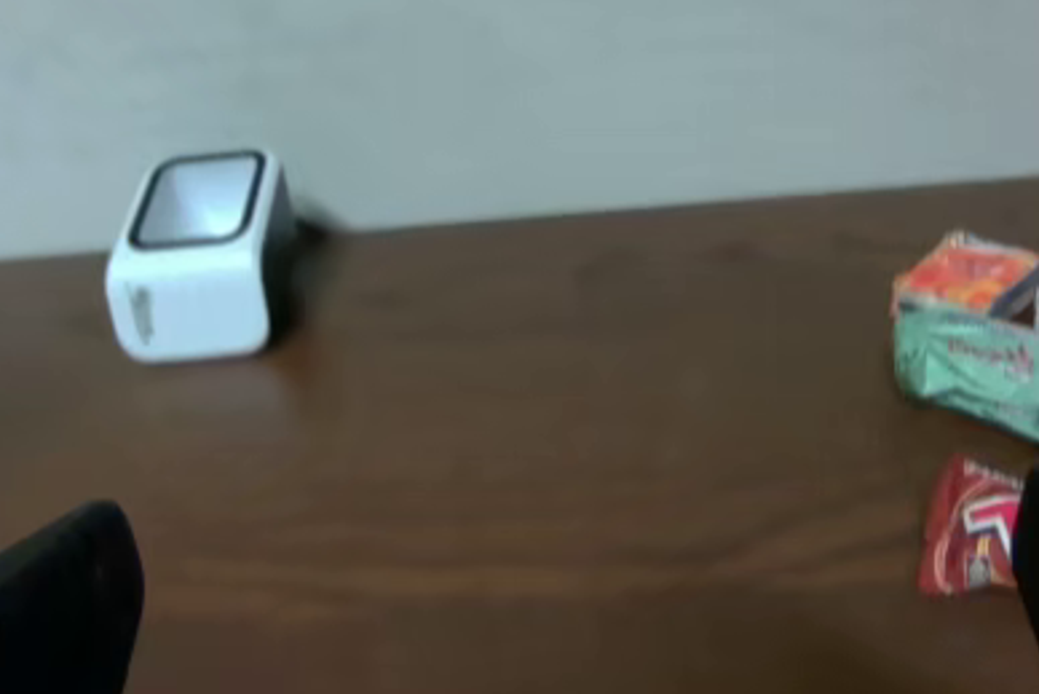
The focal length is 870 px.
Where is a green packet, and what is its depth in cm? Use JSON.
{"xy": [1029, 381], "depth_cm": 37.6}
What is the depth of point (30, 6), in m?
0.559
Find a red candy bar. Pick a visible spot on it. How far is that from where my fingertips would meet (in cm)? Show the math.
Where the fingertips would meet: at (552, 565), depth ≈ 9.5 cm
Red candy bar: at (976, 499), depth ≈ 31.1 cm
Forward = object depth − fingertip depth = 31.1 − 9.5 = 21.6 cm
Right of the fingertips ≈ 15.2 cm
Down from the fingertips ≈ 5.7 cm
Total distance = √(forward² + right² + down²) = √(21.6² + 15.2² + 5.7²) = 27.0 cm
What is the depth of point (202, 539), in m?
0.367
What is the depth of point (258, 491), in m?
0.392
